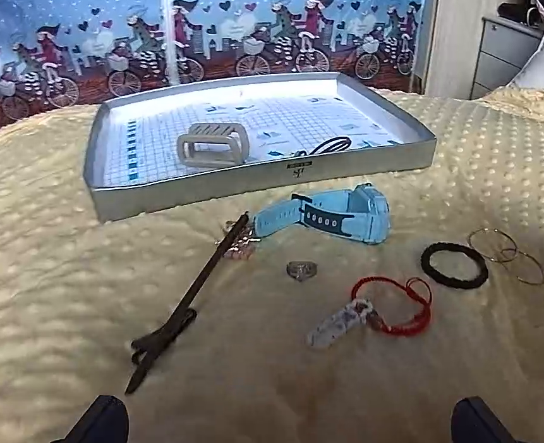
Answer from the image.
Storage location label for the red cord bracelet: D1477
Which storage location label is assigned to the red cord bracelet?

The assigned storage location label is D1477.

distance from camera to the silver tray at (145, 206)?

approximately 12in

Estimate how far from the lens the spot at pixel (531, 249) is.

approximately 11in

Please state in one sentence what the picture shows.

The picture shows a shallow tray and several small personal accessories laid out on a pale yellow, textured cloth.

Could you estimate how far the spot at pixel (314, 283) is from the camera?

approximately 10in

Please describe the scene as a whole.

A shallow, grey-sided tray rests on a pale yellow cover, holding a grey object and a dark looped item. In front of it lie a blue watch, a dark stick-like item, a ring, a red cord bracelet, a black band and thin hoops. Behind the tray is a colourful backdrop printed with figures on bicycles.

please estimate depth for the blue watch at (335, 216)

approximately 12in

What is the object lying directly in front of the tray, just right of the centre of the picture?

A light blue wristwatch.

